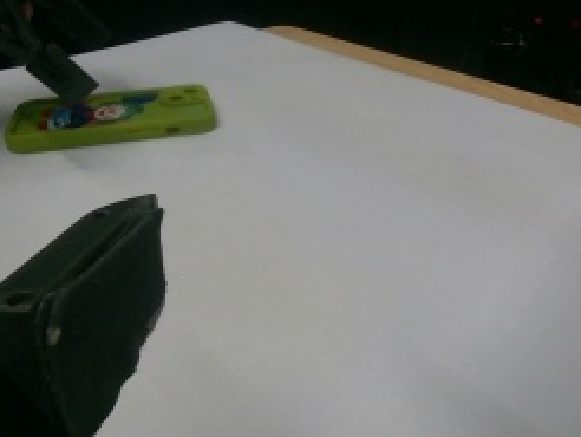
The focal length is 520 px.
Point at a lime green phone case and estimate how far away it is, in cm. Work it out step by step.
Pixel: (157, 112)
Edge pixels: (9, 128), (213, 108)
Size in pixels = sqrt((213 - 9)**2 + (128 - 108)**2) = 205 px
Actual size ~ 14.9 cm
Depth = focal length * actual size / size in pixels = 520 * 14.9 / 205 = 37.8 cm
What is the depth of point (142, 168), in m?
0.351
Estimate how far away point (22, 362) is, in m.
0.061
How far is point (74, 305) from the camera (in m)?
0.065
